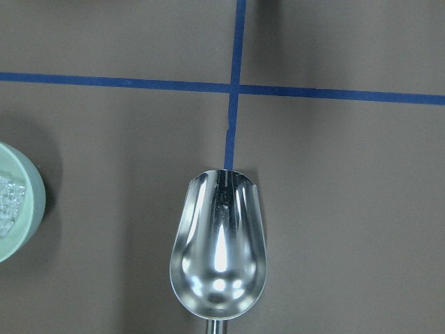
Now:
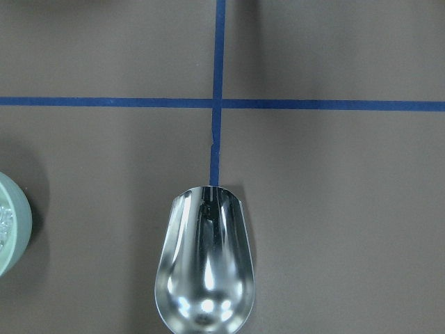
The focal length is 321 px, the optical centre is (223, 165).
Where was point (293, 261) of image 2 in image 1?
[302, 245]
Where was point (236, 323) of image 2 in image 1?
[247, 301]
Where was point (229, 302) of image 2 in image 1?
[240, 281]
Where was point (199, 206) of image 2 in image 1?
[214, 189]
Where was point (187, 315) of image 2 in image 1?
[199, 293]
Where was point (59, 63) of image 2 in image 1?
[76, 41]
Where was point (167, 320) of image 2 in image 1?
[181, 297]
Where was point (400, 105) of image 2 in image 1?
[412, 98]
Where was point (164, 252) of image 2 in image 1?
[179, 233]
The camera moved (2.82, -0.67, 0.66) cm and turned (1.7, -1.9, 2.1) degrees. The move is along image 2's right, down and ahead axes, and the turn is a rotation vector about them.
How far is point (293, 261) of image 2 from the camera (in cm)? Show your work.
Same point in image 1: (302, 245)
Lens distortion: small
With the camera's turn undone = (302, 245) rotated by (-1.7, 1.9, -2.1) degrees = (317, 253)
Disparity in x = 317 − 293 = 24 px
Pixels from centre = 317 − 223 = 94 px
Depth = (focal length × move right − pixels from centre × move ahead) / disparity = (321 × 2.82 − 94 × 0.66) / 24 = (905.22 − 62.04) / 24 = 843.18 / 24 = 35.1 cm
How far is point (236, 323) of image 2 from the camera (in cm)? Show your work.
Same point in image 1: (247, 301)
Lens distortion: small
With the camera's turn undone = (247, 301) rotated by (-1.7, 1.9, -2.1) degrees = (263, 312)
Disparity in x = 263 − 236 = 27 px
Pixels from centre = 263 − 223 = 40 px
Depth = (focal length × move right − pixels from centre × move ahead) / disparity = (321 × 2.82 − 40 × 0.66) / 27 = (905.22 − 26.4) / 27 = 878.82 / 27 = 32.5 cm
